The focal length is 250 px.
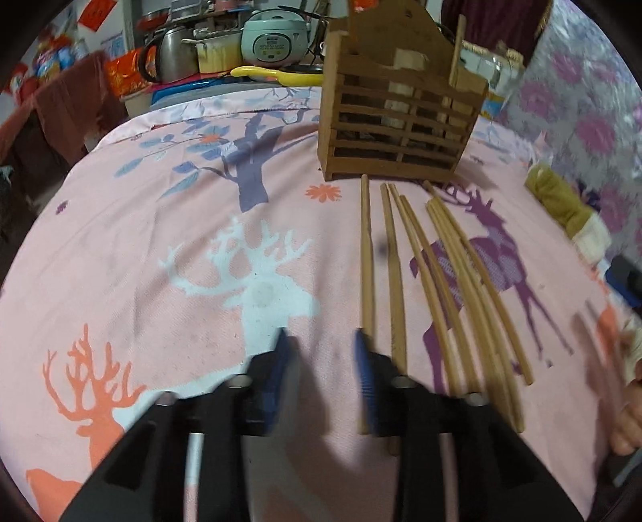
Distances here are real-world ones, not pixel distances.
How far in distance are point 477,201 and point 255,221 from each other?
0.769 feet

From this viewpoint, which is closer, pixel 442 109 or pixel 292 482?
pixel 292 482

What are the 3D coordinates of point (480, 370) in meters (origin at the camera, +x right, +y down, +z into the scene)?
(0.102, 0.062, 0.127)

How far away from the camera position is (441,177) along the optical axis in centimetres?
22.7

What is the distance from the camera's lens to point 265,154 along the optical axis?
22.8 cm

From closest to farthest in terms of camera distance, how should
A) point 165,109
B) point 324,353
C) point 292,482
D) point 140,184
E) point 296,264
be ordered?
point 292,482 < point 324,353 < point 296,264 < point 140,184 < point 165,109

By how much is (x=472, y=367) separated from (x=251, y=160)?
9.96 inches

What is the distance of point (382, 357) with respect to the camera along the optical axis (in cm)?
9.9

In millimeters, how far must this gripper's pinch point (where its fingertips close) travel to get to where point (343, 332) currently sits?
13

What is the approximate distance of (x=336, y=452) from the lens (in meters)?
0.096

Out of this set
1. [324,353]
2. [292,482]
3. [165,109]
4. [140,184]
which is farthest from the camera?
[165,109]

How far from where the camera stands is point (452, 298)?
0.503 ft

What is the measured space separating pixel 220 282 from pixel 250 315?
0.029 metres

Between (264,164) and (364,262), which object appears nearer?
(364,262)

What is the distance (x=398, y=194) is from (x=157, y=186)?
0.227 meters

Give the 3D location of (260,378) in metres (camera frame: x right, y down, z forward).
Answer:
(-0.022, 0.037, 0.081)

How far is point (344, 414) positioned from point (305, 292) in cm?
7.3

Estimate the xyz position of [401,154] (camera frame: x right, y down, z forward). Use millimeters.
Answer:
(74, -111, 203)

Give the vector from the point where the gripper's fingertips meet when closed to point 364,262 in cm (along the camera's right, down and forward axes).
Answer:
(2.8, -4.2, 3.2)

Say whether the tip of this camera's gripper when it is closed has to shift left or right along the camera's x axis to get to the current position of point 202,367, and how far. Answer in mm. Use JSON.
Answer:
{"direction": "left", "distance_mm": 62}

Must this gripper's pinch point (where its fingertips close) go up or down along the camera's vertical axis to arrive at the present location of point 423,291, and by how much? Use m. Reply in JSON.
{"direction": "up", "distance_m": 0.023}

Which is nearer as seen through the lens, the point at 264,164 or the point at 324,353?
the point at 324,353

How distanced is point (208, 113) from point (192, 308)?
343mm

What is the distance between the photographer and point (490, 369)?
12.5 centimetres

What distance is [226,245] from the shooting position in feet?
0.515

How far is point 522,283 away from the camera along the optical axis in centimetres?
17.1

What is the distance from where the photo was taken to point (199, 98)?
406mm
